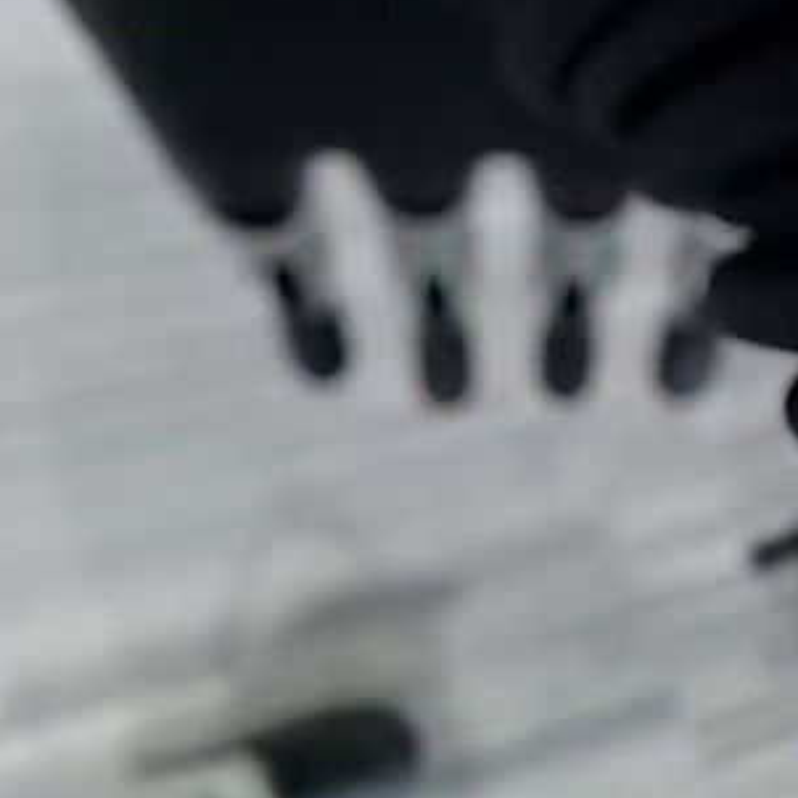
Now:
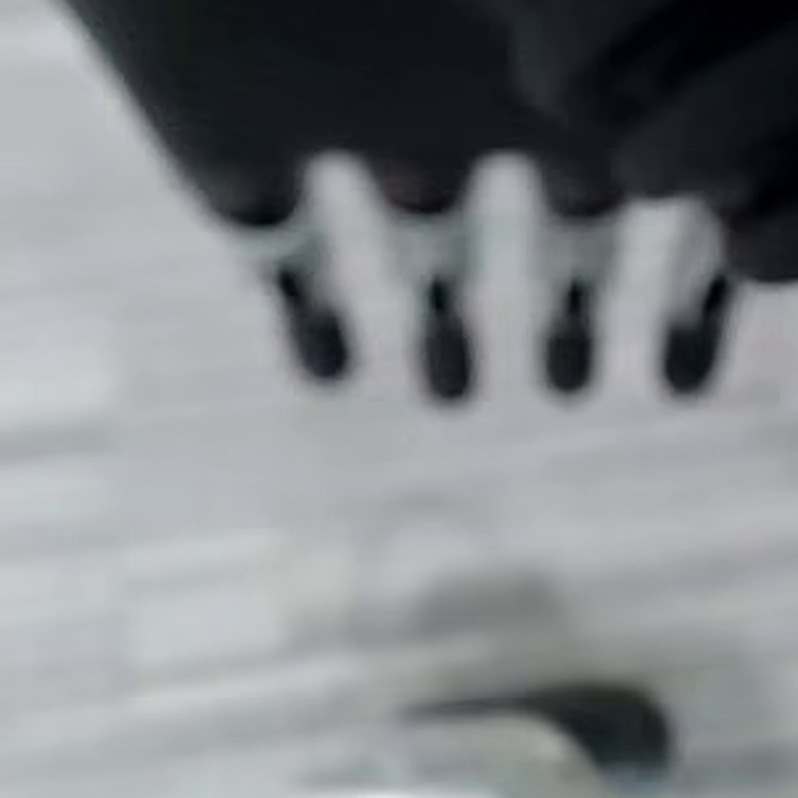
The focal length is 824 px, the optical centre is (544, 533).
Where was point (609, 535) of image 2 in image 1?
[340, 558]
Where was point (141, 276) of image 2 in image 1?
out of view
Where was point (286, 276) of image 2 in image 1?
on the gripper
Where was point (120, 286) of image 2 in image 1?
out of view
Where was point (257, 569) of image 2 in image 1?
out of view
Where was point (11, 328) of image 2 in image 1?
out of view
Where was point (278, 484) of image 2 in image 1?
out of view
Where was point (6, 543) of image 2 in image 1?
out of view
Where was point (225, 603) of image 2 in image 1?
out of view
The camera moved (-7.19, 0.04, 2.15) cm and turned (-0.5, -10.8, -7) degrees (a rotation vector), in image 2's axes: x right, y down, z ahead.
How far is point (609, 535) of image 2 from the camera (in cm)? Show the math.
Match in image 1: (340, 558)
Lens distortion: small
Corrected for the turn = (340, 558) rotated by (0.5, 10.8, 7) degrees = (498, 535)
Parallax in x = 498 - 609 = -111 px
Pixels from centre = 498 - 544 = -46 px
Depth = (focal length * move right - pixels from centre * move ahead) / parallax = (824 * (-7.19) - (-46) * 2.15) / (-111) = (-5924.56 - (-98.9)) / (-111) = -5825.66 / (-111) = 52.5 cm
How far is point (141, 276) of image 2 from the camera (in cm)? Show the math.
Match in image 1: out of view, so can't triangulate
Depth by eye ≈ 56.8 cm
